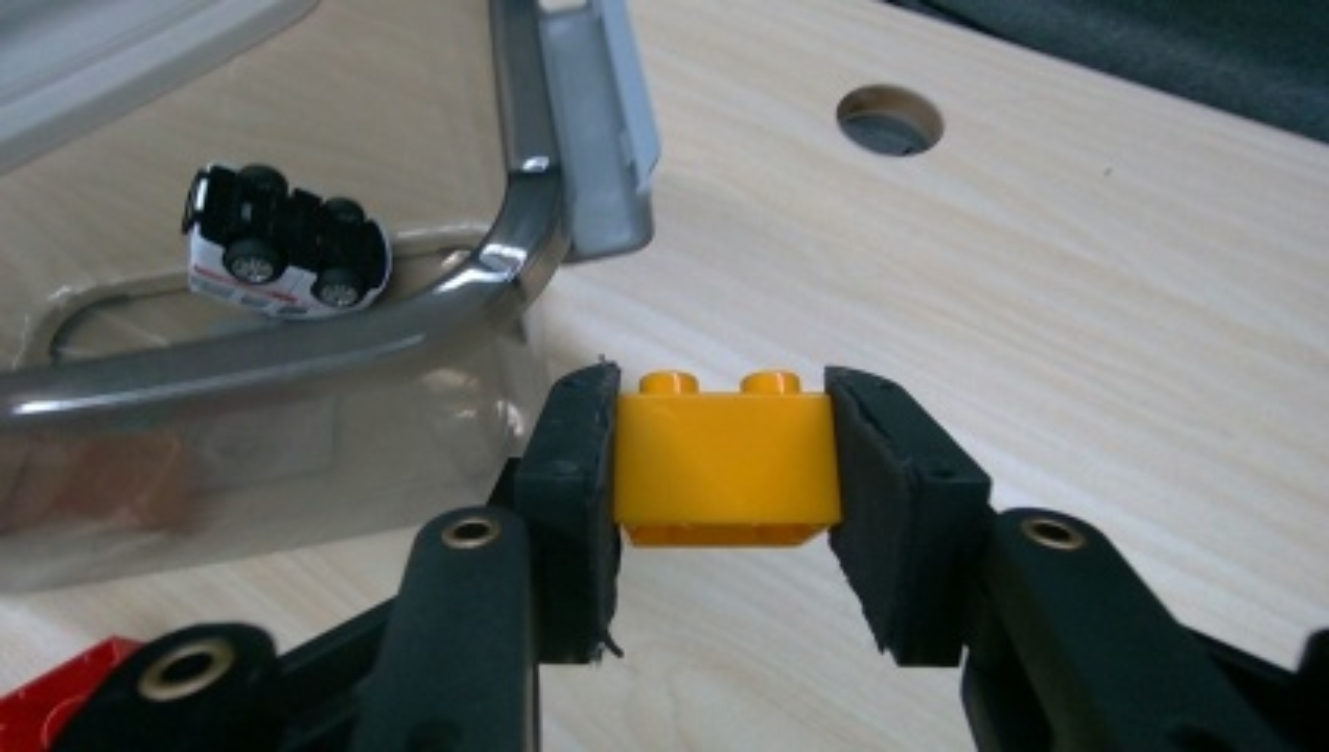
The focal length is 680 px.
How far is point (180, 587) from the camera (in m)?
0.216
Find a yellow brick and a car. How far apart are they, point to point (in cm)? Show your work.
Yellow brick: at (722, 465), depth: about 8.9 cm
Car: at (283, 242), depth: about 23.0 cm
Difference across the image: about 14.8 cm
Depth difference = 23.0 - 8.9 = 14.1 cm
Distance = sqrt(difference across the image^2 + depth difference^2) = sqrt(14.8^2 + 14.1^2) = 20.4 cm
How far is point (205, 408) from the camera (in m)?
0.106
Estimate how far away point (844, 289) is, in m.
0.270
